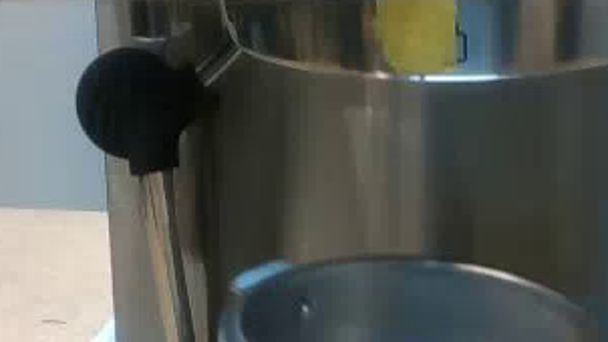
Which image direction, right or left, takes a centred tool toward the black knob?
left
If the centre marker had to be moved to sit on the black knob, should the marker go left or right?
left
